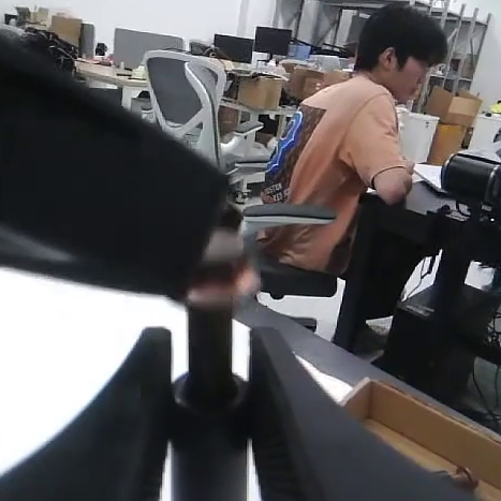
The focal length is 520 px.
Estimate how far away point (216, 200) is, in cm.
8.3
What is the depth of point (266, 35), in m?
5.785
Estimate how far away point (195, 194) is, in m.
0.082
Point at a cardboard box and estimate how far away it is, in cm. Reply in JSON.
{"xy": [458, 109], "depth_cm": 568.9}
